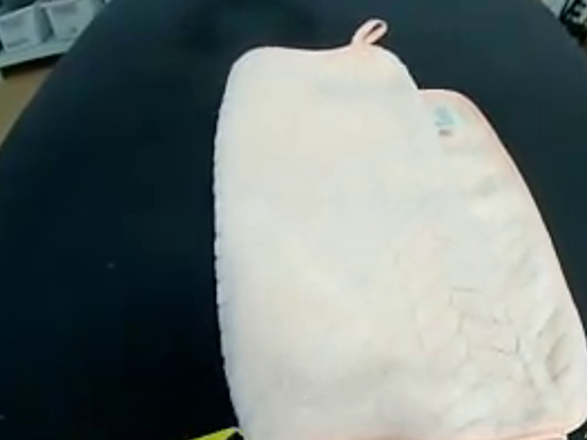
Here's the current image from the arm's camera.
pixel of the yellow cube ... no yellow cube in this image
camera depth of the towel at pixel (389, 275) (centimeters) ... 26.4
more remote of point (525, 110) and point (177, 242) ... point (525, 110)
